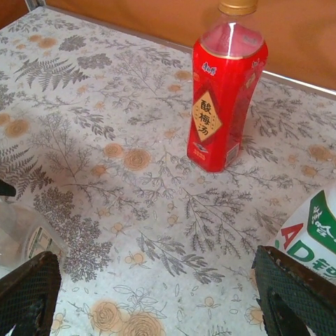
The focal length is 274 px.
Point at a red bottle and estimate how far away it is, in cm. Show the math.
Location: (224, 98)
Opposite edges: (193, 84), (256, 87)
Apparent size = √((256 − 193)² + (87 − 84)²) = 63 px
True size ≈ 6.2 cm
Distance = focal length × true size / apparent size = 274 × 6.2 / 63 = 27.0 cm
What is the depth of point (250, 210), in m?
0.337
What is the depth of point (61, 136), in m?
0.430
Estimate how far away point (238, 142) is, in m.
0.346
